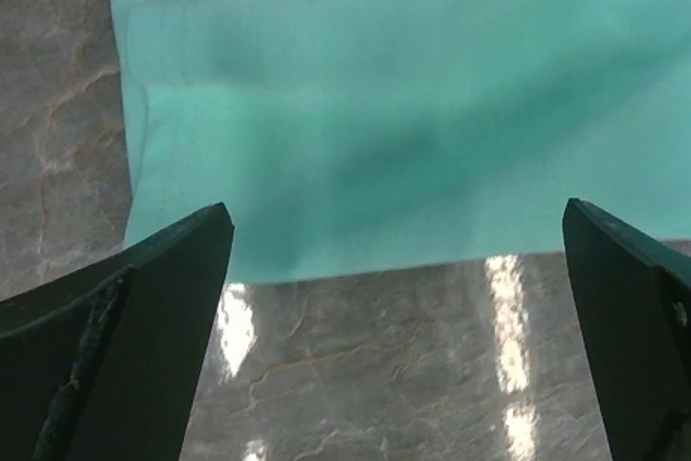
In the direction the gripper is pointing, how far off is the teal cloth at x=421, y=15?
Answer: About 102 mm.
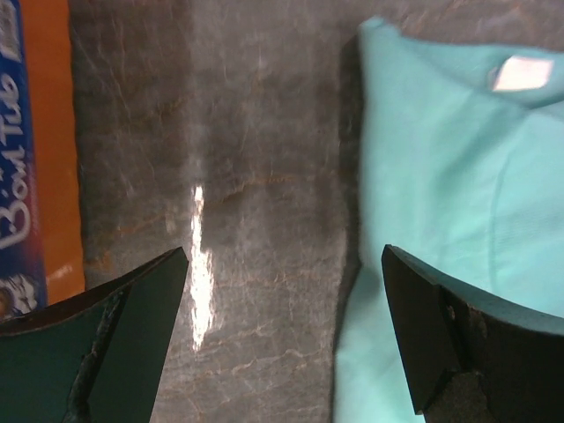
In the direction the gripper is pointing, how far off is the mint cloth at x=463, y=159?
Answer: About 75 mm.
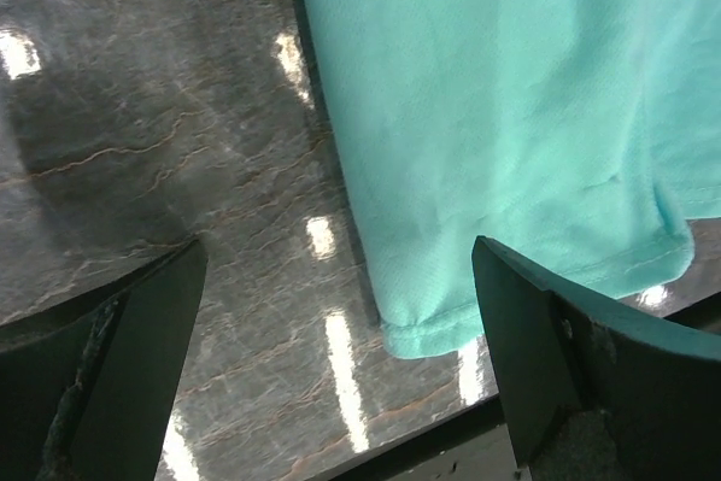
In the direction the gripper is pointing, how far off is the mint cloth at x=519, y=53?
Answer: About 54 mm.
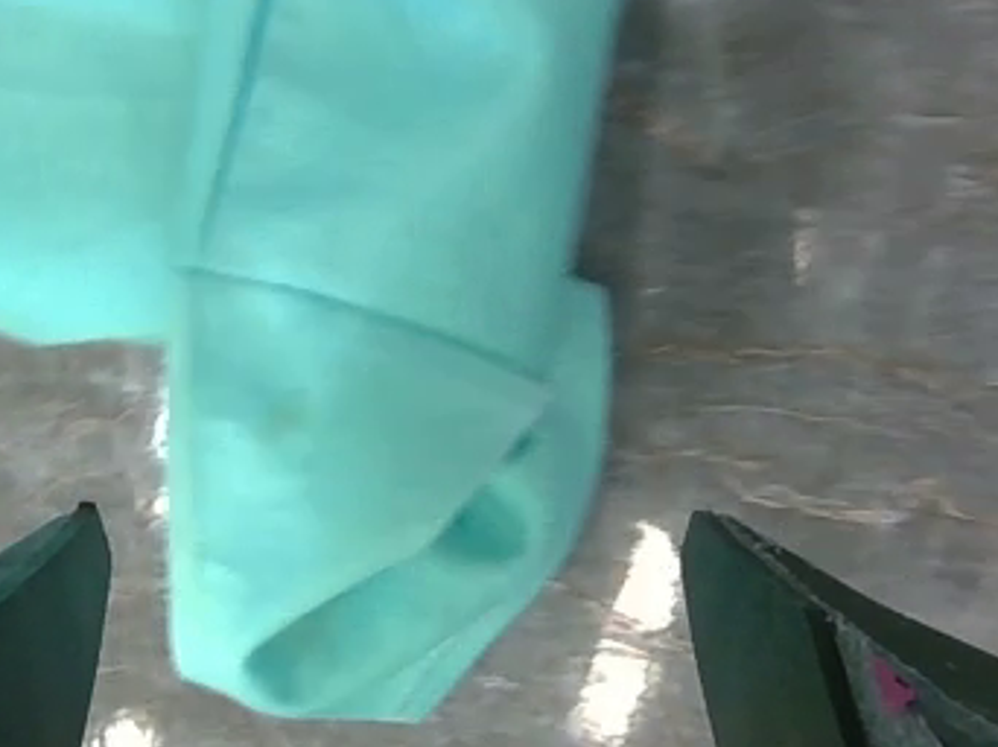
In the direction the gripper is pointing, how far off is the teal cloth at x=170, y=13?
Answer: About 128 mm.
